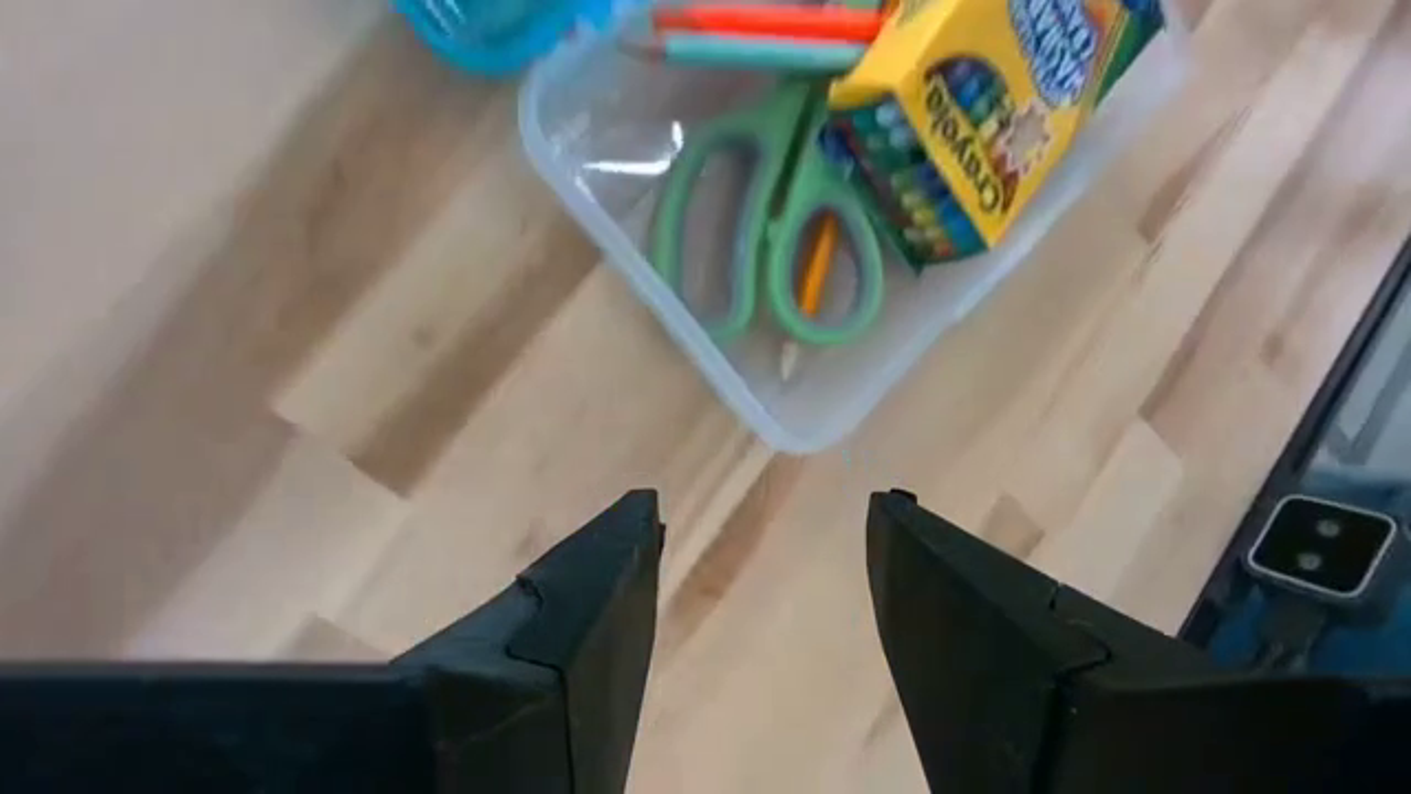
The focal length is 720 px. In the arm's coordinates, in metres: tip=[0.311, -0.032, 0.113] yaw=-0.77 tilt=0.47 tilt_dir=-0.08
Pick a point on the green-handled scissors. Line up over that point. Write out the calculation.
Green-handled scissors: at (759, 239)
Going straight down, the gripper lands at: (600, 444)
Offset right in the image ≈ 0.052 m
Offset up in the image ≈ 0.066 m
Image right, in the arm's axes = (cos(yaw), sin(yaw)) = (cos(-0.77), sin(-0.77)) = (0.718, -0.696)
Image up, in the arm's axes = (-sin(yaw), cos(yaw)) = (0.696, 0.718)
Move = offset right × image right + offset up × image up = 0.052 × (0.718, -0.696) + 0.066 × (0.696, 0.718) = (0.083, 0.011) m
Target = tip + move = (0.311, -0.032) + (0.083, 0.011) = (0.394, -0.021) m
Distance to move = √(0.083² + 0.011²) = 0.084 m
Lined up before the move (within 0.02 m)? 0.084 ≥ 0.02, so no
